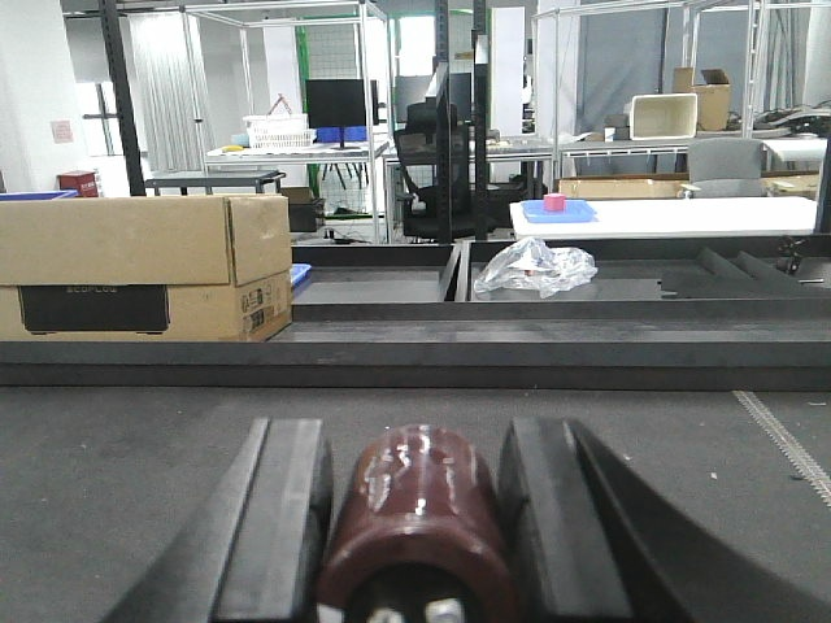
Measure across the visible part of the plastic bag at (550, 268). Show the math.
True span ≈ 25.8 cm
Edge pixels: (489, 264), (595, 272)
Apparent span = sqrt((595 - 489)^2 + (272 - 264)^2) = 106 px
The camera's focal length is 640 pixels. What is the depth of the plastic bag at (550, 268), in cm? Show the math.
Depth = focal length * true span / apparent span = 640 * 25.8 / 106 = 155.8 cm
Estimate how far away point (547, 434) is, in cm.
10.4
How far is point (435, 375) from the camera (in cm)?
94.2
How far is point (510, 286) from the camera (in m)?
1.545
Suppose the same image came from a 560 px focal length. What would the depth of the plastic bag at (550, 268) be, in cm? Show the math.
Depth = focal length * true span / apparent span = 560 * 25.8 / 106 = 136.3 cm
